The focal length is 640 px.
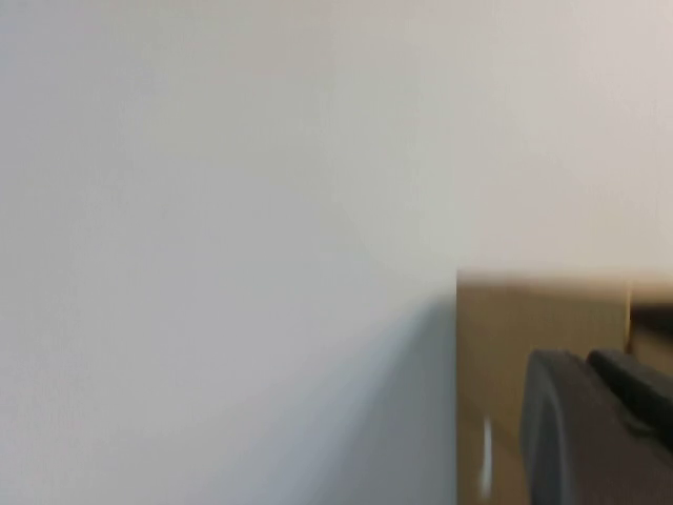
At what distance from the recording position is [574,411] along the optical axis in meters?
0.091

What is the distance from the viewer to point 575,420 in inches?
3.48

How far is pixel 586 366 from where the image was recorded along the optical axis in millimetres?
107

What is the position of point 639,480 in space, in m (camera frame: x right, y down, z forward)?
(0.035, 0.025, 0.073)

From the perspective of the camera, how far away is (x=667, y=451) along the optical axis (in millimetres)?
82

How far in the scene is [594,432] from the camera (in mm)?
85

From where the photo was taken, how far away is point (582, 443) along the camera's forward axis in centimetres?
8.2

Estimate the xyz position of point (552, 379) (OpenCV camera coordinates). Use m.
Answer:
(0.035, 0.019, 0.102)

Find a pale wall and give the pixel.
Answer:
(211, 210)

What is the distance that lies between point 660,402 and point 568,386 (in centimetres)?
1.3

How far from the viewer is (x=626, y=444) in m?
0.082

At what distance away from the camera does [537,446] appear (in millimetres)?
107
